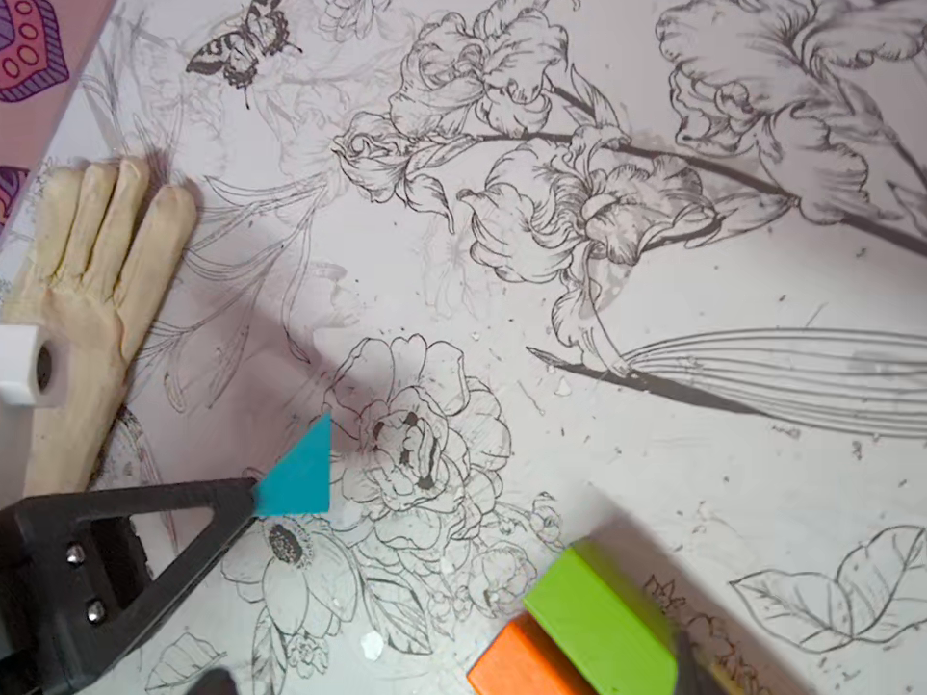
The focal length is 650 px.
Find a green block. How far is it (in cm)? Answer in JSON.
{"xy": [585, 603], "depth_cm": 23.8}
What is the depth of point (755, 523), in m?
0.246
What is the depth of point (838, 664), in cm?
22.9
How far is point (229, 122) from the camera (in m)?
0.397
